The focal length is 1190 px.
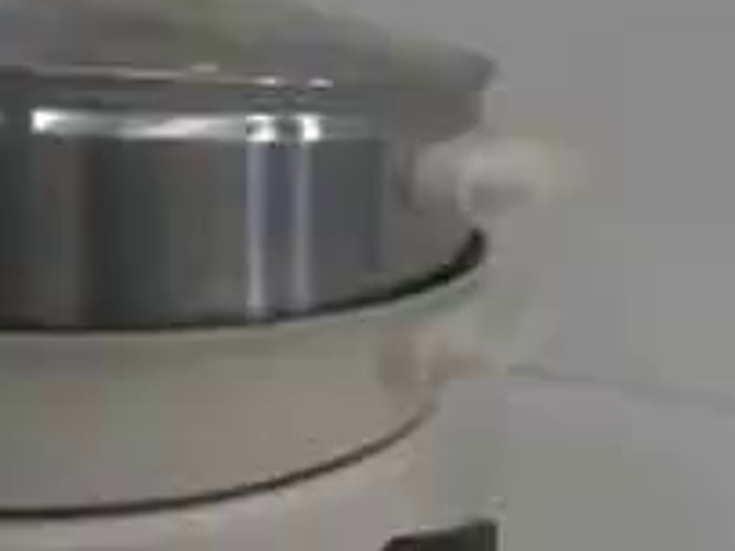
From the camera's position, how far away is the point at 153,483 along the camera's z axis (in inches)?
15.23

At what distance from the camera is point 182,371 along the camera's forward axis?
0.375m

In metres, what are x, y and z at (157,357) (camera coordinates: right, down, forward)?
(-0.057, 0.023, 0.368)

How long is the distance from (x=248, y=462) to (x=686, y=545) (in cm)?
25.5

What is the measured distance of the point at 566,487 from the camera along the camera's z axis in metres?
0.616

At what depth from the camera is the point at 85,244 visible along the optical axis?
35.7 centimetres

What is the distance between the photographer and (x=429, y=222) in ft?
1.354

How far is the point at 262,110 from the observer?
1.184 feet

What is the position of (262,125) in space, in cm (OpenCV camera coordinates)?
(-2.8, -4.4, 36.2)

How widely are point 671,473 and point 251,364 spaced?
0.327 m

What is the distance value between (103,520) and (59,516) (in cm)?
1.2

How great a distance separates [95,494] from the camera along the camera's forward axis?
0.384 metres

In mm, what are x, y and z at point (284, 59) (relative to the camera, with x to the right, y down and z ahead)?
(-23, -65, 376)

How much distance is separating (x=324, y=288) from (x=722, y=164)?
388mm

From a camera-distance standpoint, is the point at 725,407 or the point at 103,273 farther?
the point at 725,407

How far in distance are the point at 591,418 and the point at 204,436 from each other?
36.5 cm

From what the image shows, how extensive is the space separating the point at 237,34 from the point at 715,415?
0.433 metres

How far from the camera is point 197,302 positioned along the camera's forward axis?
14.51 inches

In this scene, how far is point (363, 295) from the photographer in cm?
39.6
